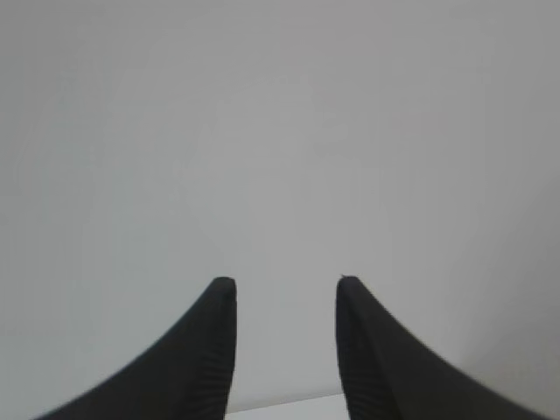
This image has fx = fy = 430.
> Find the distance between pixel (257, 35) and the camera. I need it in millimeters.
It's 554 mm away.
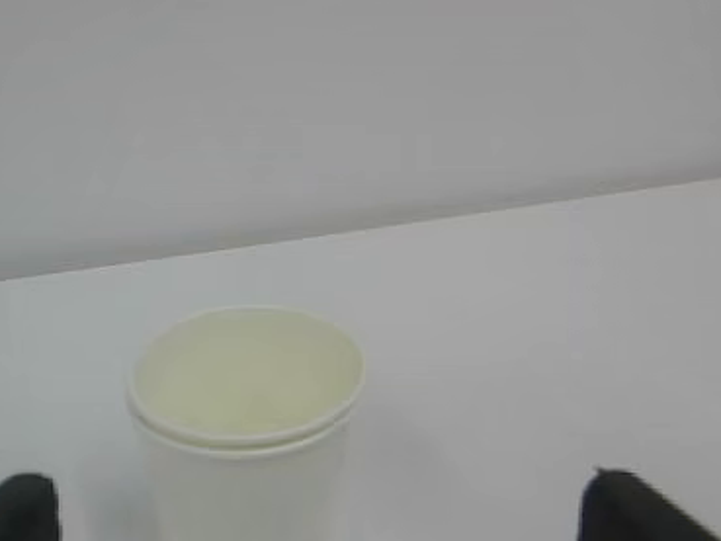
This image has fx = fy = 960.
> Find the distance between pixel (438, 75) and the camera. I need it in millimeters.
It's 562 mm away.
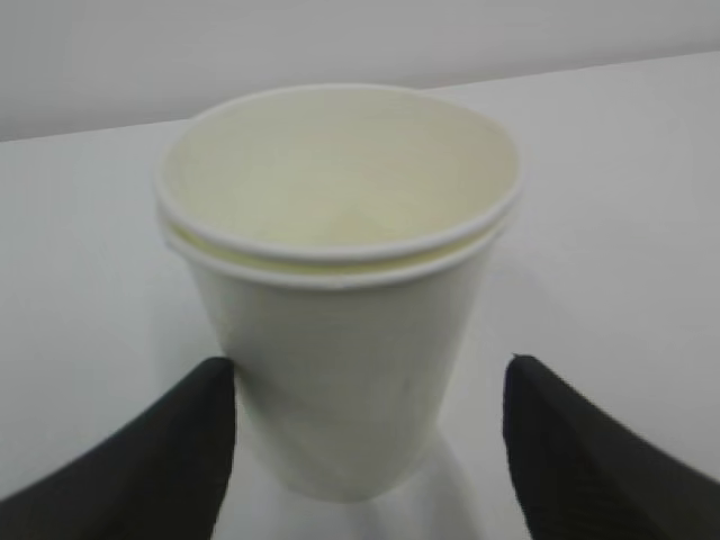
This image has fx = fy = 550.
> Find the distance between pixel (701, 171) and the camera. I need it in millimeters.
It's 284 mm away.
